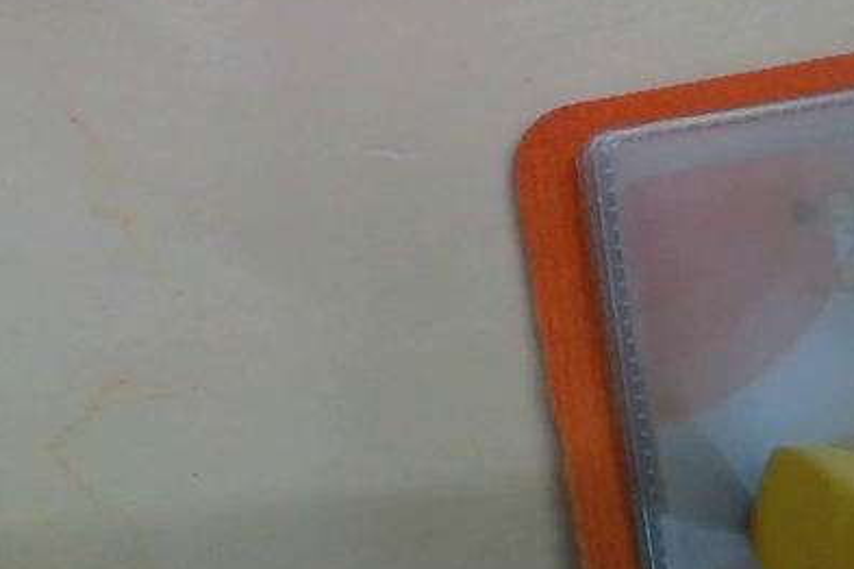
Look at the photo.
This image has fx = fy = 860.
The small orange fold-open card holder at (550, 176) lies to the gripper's right.
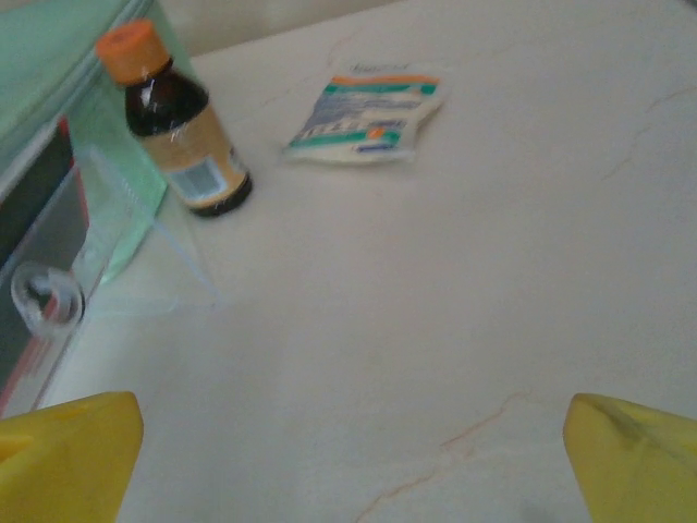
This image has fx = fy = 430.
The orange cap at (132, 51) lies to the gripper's left.
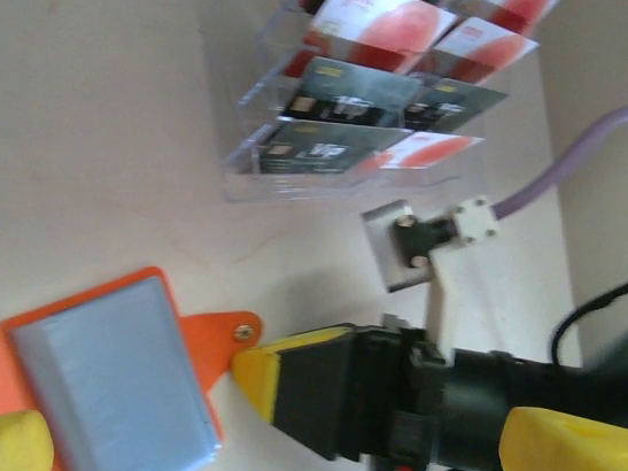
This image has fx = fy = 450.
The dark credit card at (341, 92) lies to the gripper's right.
